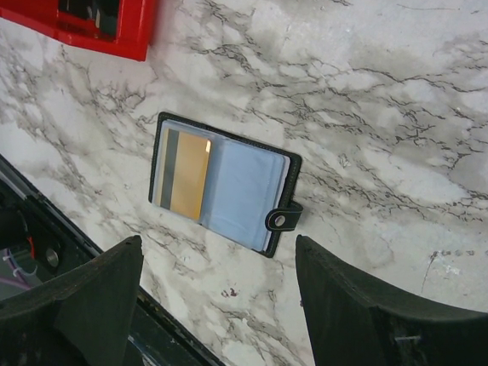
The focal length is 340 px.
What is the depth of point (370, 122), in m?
0.255
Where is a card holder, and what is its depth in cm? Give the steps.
Pixel: (220, 179)
Endpoints: (208, 228), (239, 136)
Span in pixels = √((239 - 208)² + (228 - 136)²) = 97 px
Actual span ≈ 10.0 cm
Depth = focal length × actual span / span in pixels = 340 × 10.0 / 97 = 35.1 cm
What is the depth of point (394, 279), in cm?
27.3
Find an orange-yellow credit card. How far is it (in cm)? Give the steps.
Pixel: (183, 158)
Endpoints: (175, 211), (187, 133)
Span in pixels = √((187 - 175)² + (211 - 133)²) = 79 px
Actual span ≈ 8.4 cm
Depth = focal length × actual span / span in pixels = 340 × 8.4 / 79 = 36.2 cm
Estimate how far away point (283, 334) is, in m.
0.342
